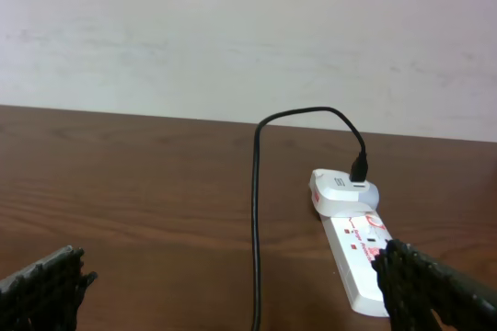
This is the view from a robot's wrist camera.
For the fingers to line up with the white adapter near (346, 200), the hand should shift 13.4 cm to the right.
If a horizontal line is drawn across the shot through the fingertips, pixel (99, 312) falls below it.
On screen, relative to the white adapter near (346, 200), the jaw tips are lower.
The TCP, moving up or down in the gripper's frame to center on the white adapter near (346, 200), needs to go 10.3 cm down.
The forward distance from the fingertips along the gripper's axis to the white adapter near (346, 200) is 21.3 cm.
